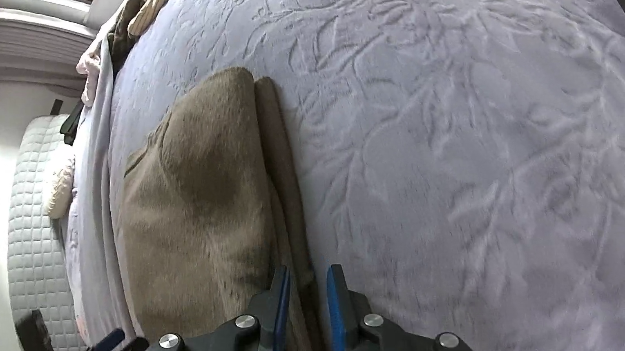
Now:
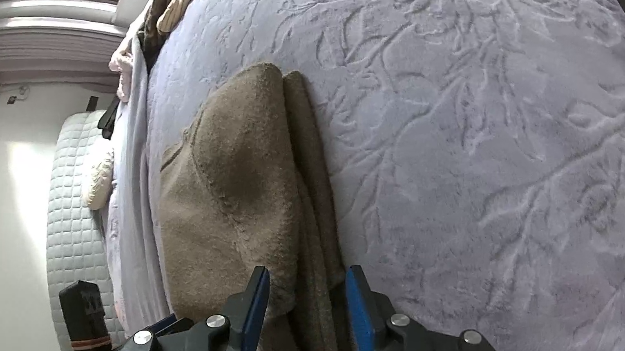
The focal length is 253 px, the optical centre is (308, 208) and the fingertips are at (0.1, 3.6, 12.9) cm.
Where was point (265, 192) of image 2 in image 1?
[236, 193]
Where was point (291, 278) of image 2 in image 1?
[261, 278]
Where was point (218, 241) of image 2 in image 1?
[185, 244]
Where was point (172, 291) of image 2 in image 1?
[136, 300]
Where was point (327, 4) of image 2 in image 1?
[303, 13]
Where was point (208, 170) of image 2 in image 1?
[178, 172]
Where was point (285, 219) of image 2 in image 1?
[258, 220]
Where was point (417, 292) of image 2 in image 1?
[391, 286]
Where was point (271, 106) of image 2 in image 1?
[243, 109]
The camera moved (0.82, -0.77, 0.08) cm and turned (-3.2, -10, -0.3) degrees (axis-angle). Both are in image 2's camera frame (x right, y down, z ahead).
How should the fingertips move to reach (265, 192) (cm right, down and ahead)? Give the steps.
Match in image 1: (236, 193)
Lens distortion: too large to triangulate
Estimated depth ≈ 14.4 cm
Right of the camera = (x − centre x) × depth / focal length = (265 − 308) × 14.4 / 253 = -2.4 cm
Down from the camera = (y − centre y) × depth / focal length = (192 − 208) × 14.4 / 253 = -0.9 cm
Offset = (right, down, depth) − fingertips = (-2.4, -0.9, 14.4) − (0.1, 3.6, 12.9) = (-2.5, -4.5, 1.5) cm
Between the fingers? no
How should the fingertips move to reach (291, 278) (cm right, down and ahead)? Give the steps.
Match in image 1: (261, 278)
Lens distortion: small
With the camera's turn undone = (261, 278) rotated by (3.2, 10, 0.3) degrees = (306, 262)
Parallax in y = 262 − 278 = -16 px
Pixels from centre = 262 − 208 = 54 px
Depth = (focal length × move down − pixels from centre × move ahead) / parallax = (253 × (-0.77) − 54 × 0.08) / (-16) = (-194.81 − 4.32) / (-16) = -199.13 / (-16) = 12.4 cm
Right of the camera = (x − centre x) × depth / focal length = (291 − 308) × 12.4 / 253 = -0.8 cm
Down from the camera = (y − centre y) × depth / focal length = (278 − 208) × 12.4 / 253 = 3.4 cm
Offset = (right, down, depth) − fingertips = (-0.8, 3.4, 12.4) − (0.1, 3.6, 12.9) = (-0.9, -0.2, -0.5) cm
Between the fingers? yes
